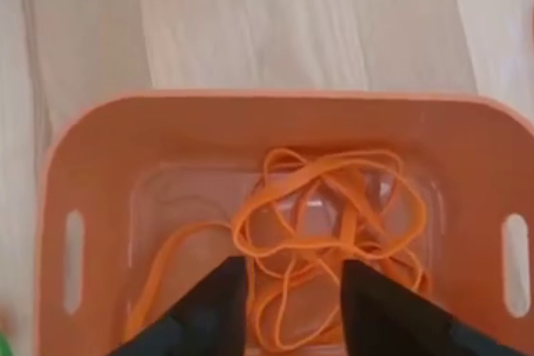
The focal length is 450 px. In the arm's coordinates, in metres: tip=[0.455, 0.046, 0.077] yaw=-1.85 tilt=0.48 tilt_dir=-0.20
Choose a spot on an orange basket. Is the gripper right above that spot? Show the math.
Orange basket: pixel (89, 155)
Where the gripper would land: (288, 265)
Offset right in the picture ≈ -0.066 m
Offset up in the picture ≈ 0.036 m
Picture right, in the arm's axes = (cos(yaw), sin(yaw)) = (cos(-1.85), sin(-1.85)) = (-0.276, -0.961)
Picture up, in the arm's axes = (-sin(yaw), cos(yaw)) = (0.961, -0.276)
Move = offset right × picture right + offset up × picture up = -0.066 × (-0.276, -0.961) + 0.036 × (0.961, -0.276) = (0.053, 0.053) m
Target = tip + move = (0.455, 0.046) + (0.053, 0.053) = (0.508, 0.099) m
Distance to move = √(0.053² + 0.053²) = 0.075 m
Lined up (within 0.02 m)? 0.075 ≥ 0.02, so no
